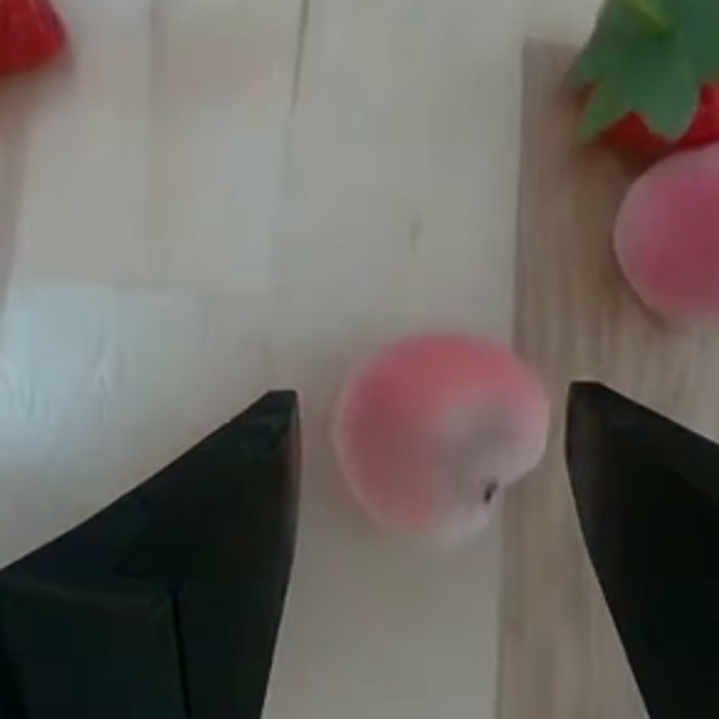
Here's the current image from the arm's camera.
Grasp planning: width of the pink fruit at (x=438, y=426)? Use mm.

33

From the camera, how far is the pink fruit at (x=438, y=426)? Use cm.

11.8

